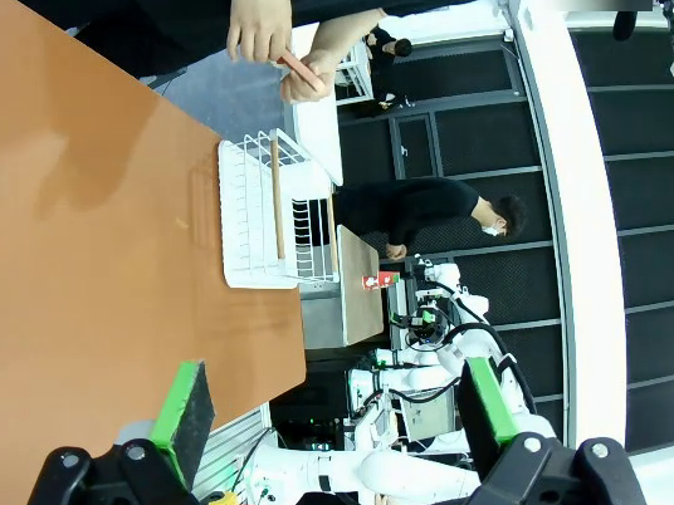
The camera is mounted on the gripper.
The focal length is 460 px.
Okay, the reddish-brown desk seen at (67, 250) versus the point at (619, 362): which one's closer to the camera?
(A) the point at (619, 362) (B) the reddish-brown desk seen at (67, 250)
B
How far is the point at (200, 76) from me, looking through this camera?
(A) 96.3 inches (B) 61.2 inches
A
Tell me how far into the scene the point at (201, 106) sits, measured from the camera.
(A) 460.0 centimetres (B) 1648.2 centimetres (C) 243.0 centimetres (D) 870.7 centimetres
C
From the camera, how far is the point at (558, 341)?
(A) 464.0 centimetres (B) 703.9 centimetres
A
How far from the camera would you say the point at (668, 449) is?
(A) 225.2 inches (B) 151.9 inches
B
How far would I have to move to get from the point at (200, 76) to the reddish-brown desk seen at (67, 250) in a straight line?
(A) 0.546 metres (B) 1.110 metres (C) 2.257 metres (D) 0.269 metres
C
